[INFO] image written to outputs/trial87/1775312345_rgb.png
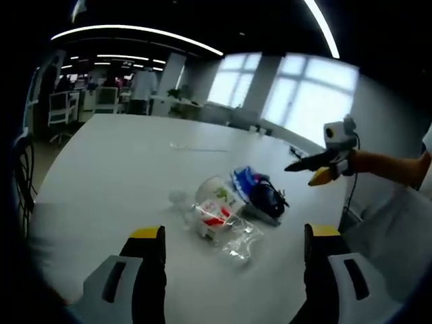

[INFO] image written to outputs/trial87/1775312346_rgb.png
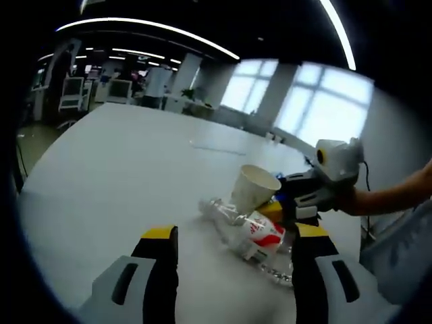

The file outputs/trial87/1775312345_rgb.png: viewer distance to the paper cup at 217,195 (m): 0.254
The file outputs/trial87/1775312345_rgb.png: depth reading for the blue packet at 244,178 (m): 0.406
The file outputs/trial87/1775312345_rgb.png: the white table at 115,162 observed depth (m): 0.299
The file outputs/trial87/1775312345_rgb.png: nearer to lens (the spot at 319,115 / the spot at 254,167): spot at 254,167
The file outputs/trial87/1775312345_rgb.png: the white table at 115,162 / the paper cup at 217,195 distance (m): 0.302
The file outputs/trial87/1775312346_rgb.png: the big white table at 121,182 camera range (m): 0.186
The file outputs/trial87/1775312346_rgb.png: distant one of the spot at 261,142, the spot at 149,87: spot at 149,87
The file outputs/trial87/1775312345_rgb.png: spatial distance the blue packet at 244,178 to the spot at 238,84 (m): 3.722
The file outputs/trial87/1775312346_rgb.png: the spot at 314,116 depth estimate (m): 2.247
